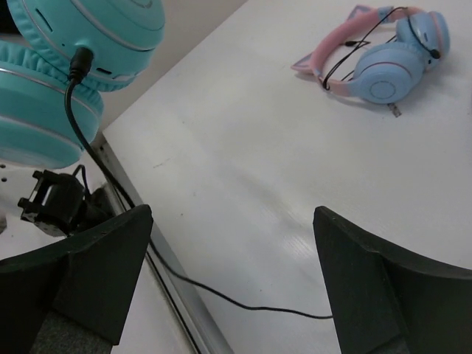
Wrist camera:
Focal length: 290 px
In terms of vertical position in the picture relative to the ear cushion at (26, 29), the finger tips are further down.
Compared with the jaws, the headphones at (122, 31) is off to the left.
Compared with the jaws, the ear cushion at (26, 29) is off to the left.
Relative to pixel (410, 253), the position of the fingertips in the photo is higher.
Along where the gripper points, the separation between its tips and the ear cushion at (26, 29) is 2.8 inches.
